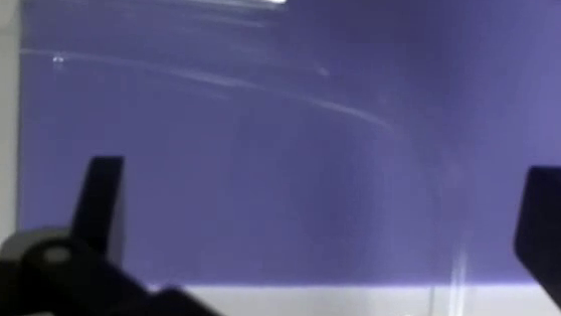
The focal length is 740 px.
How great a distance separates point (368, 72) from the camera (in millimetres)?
210

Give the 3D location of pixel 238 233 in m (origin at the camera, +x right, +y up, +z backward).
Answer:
(-0.013, -0.022, -0.220)

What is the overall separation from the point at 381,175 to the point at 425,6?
0.048 meters

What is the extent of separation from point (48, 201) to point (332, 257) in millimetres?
100

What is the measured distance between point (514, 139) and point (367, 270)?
0.051m

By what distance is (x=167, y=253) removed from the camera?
22.8cm

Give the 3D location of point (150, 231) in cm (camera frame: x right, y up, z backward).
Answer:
(-4.1, -2.3, -23.0)

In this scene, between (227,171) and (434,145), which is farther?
(227,171)

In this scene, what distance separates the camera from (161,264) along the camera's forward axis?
228 millimetres

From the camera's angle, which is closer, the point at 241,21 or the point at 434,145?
the point at 434,145

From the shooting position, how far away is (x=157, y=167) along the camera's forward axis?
0.232 meters

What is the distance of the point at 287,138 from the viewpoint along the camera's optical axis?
217mm

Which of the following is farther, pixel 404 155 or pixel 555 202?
pixel 404 155

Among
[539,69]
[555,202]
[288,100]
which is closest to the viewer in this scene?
[555,202]

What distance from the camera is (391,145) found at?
207 millimetres

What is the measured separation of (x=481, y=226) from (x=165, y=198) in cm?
9.2

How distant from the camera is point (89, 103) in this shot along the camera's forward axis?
243 millimetres

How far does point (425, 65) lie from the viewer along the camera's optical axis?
0.673 feet

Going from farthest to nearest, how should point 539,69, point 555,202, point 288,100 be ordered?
point 288,100 > point 539,69 > point 555,202

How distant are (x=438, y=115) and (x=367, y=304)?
2.13 inches

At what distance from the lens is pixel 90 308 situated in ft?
0.323

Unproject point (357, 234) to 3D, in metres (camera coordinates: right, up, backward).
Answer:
(0.020, -0.021, -0.208)

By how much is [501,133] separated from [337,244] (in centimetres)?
5.2
